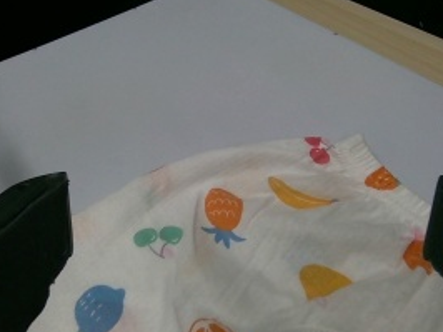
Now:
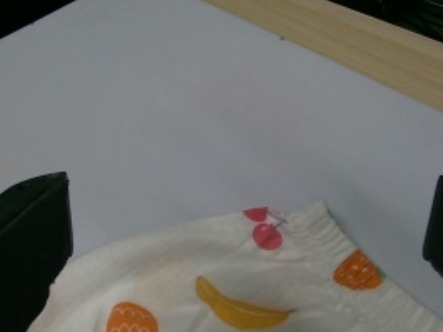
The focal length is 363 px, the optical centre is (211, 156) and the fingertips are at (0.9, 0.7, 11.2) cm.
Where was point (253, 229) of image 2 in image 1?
[310, 150]
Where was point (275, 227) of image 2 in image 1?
[326, 150]
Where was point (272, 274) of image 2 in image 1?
[321, 178]
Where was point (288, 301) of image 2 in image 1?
[332, 193]
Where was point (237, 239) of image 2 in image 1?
[298, 155]
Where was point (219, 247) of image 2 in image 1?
[285, 159]
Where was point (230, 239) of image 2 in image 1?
[293, 154]
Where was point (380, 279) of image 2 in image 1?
[396, 184]
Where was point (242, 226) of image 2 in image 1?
[302, 147]
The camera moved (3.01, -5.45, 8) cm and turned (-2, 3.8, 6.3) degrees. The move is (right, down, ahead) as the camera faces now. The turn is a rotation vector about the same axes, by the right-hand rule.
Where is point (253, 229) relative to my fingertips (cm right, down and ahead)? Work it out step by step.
Match in image 1: (310, 150)
Lens distortion: small
Corrected for the turn = (310, 150) rotated by (2, -3.8, -6.3) degrees = (283, 128)
Shift in y = 128 - 229 = -101 px
Pixels from centre = 128 - 156 = -28 px
Depth = (focal length * move down - pixels from centre * move ahead) / shift = (363 * (-5.45) - (-28) * 8) / (-101) = (-1978.35 - (-224)) / (-101) = -1754.35 / (-101) = 17.4 cm
Right of the camera = (x - centre x) * depth / focal length = (253 - 211) * 17.4 / 363 = 2.0 cm
Down from the camera = (y - centre y) * depth / focal length = (229 - 156) * 17.4 / 363 = 3.5 cm
Offset = (right, down, depth) - fingertips = (2.0, 3.5, 17.4) - (0.9, 0.7, 11.2) = (1.1, 2.8, 6.2) cm
Would the fingertips close on that exact spot? no
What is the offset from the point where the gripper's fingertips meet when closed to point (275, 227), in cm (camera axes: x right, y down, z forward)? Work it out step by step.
Match in image 1: (326, 150)
Lens distortion: small
Corrected for the turn = (326, 150) rotated by (2, -3.8, -6.3) degrees = (298, 126)
Shift in y = 126 - 227 = -101 px
Pixels from centre = 126 - 156 = -30 px
Depth = (focal length * move down - pixels from centre * move ahead) / shift = (363 * (-5.45) - (-30) * 8) / (-101) = (-1978.35 - (-240)) / (-101) = -1738.35 / (-101) = 17.2 cm
Right of the camera = (x - centre x) * depth / focal length = (275 - 211) * 17.2 / 363 = 3.0 cm
Down from the camera = (y - centre y) * depth / focal length = (227 - 156) * 17.2 / 363 = 3.4 cm
Offset = (right, down, depth) - fingertips = (3.0, 3.4, 17.2) - (0.9, 0.7, 11.2) = (2.1, 2.7, 6.0) cm
Would the fingertips close on that exact spot? no
